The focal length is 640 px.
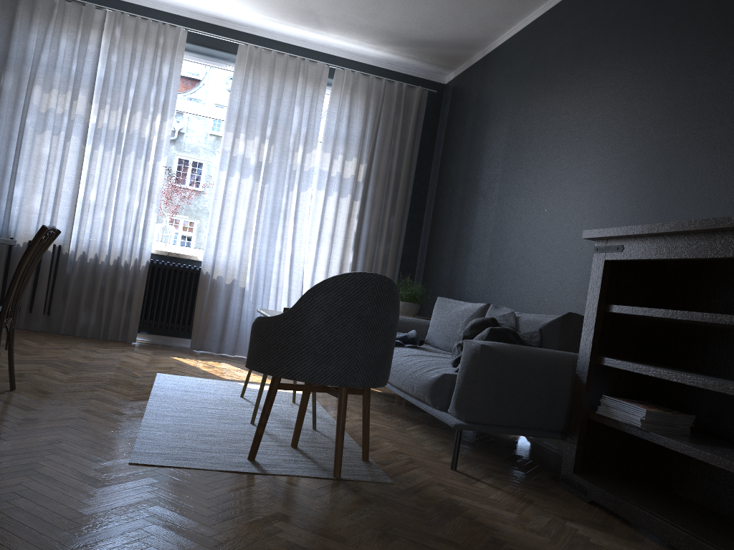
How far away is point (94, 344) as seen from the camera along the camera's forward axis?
16.7 ft

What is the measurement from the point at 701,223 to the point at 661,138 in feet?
3.73

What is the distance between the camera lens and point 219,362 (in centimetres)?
514

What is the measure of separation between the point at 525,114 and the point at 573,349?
211 cm

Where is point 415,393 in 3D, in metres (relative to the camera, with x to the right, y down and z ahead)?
(0.25, 0.56, 3.28)

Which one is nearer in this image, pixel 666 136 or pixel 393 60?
pixel 666 136

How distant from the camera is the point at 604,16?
12.7 ft

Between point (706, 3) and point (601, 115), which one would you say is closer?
point (706, 3)

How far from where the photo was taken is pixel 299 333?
7.98 feet

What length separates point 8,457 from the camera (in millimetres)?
2121

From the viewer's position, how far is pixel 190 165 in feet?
18.1

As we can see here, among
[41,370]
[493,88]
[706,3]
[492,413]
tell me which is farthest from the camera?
[493,88]

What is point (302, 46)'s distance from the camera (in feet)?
19.6

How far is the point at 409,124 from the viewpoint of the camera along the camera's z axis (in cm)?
613

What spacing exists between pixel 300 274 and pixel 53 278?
82.1 inches

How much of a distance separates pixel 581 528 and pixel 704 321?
2.85 feet

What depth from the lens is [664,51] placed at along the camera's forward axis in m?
3.29

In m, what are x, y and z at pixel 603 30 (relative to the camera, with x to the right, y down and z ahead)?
(1.43, -1.55, 3.85)

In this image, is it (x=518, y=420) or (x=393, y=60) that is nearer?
(x=518, y=420)

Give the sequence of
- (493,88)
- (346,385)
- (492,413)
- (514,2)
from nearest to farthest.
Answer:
(346,385)
(492,413)
(514,2)
(493,88)

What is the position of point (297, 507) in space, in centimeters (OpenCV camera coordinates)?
(-23, 73, 208)

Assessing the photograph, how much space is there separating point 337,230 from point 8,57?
121 inches

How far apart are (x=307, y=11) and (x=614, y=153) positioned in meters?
3.03
